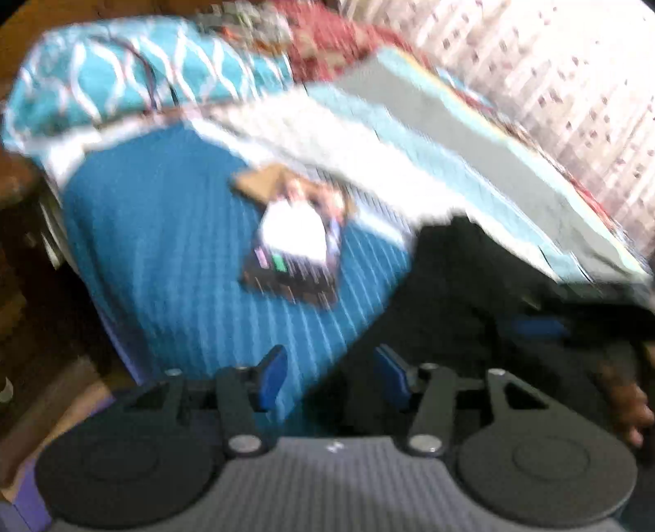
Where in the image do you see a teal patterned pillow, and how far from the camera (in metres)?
[122,77], 0.292 metres

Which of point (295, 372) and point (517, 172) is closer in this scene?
point (295, 372)

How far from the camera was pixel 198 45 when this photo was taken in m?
0.402

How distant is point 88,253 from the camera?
0.726ft

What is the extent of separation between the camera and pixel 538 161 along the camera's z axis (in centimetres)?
68.9

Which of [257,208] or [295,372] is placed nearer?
[295,372]

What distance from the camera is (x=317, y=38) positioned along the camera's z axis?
0.651 m

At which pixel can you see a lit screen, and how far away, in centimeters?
[299, 253], 25.0 centimeters

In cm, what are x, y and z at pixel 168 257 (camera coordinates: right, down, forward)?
(-12.4, -0.8, 21.6)

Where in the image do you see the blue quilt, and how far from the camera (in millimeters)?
[163,245], 221 millimeters

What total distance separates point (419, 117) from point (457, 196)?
9.56 inches

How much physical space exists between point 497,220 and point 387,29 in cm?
96.9

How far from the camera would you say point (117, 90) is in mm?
294

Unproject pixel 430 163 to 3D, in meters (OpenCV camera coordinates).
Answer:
(0.207, -0.210, 0.572)

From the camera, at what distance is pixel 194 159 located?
1.046 ft

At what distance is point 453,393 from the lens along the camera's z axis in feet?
0.259

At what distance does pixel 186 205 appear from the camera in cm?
26.3

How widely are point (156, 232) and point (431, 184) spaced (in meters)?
0.450

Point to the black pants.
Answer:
[471, 286]

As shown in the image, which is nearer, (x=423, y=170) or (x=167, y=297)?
(x=167, y=297)

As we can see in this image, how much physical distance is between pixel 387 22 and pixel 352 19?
0.167 m
